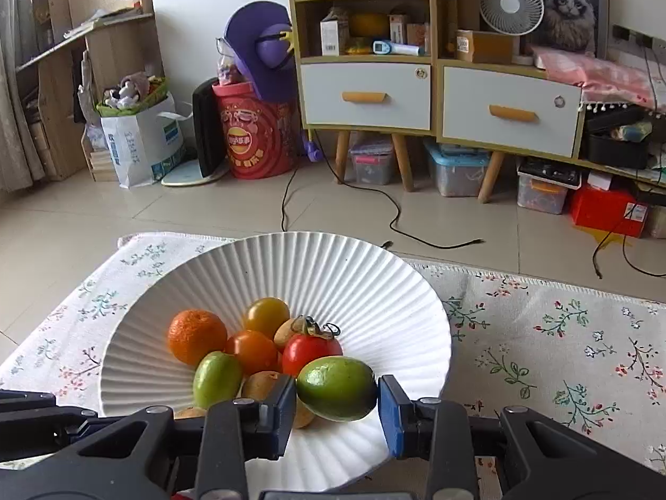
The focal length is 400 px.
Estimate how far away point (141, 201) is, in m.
1.260
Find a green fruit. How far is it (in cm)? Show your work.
Position in the image: (337, 389)
Endpoints: (336, 356), (336, 421)
Size in the image = 421 - 356 = 65 px
Actual size ≈ 2.3 cm
Depth = focal length × actual size / size in the image = 400 × 2.3 / 65 = 14.2 cm
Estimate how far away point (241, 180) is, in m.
1.265
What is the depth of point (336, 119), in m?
1.010
